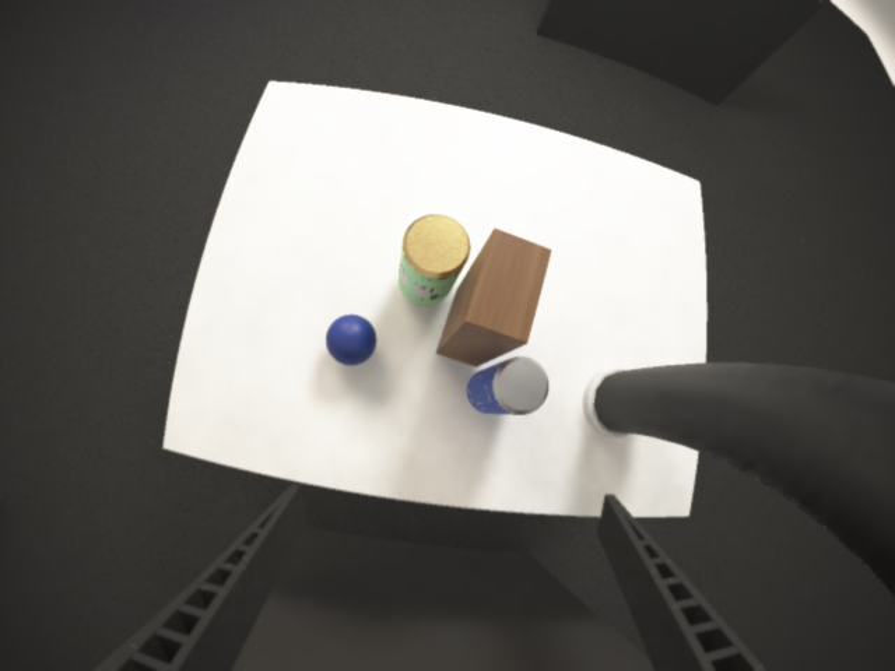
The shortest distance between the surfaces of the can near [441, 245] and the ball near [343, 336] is 2.1 inches.
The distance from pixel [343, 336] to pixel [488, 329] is 7.1 inches.
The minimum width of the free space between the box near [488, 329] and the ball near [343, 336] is 2.7 inches.
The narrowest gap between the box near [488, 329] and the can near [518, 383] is 0.2 inches.
